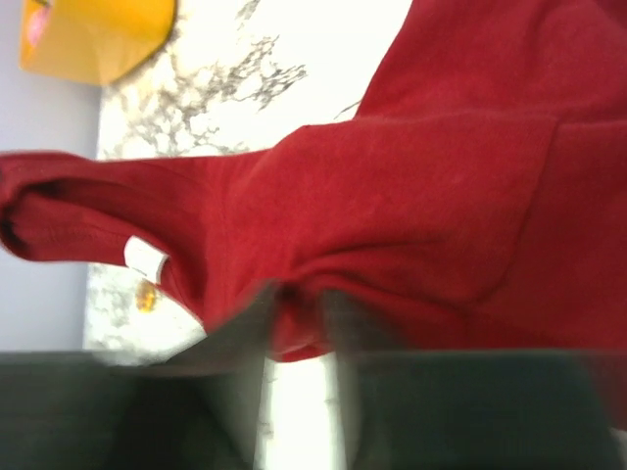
**Question:** Of pixel (426, 313) and pixel (197, 164), which sits deeper in the scene?
**Answer:** Pixel (197, 164) lies farther out.

**Question:** Give an estimate of the distance between pixel (566, 27) and pixel (345, 81).
**Answer:** roughly 12.8 centimetres

**Question:** Where along the depth axis is pixel (537, 104), counting from the camera?
**Answer:** The camera is 15.2 centimetres from pixel (537, 104).

**Question:** From this vantage point, how far off is pixel (257, 124)?
**Answer:** Pixel (257, 124) sits about 31.7 centimetres away.

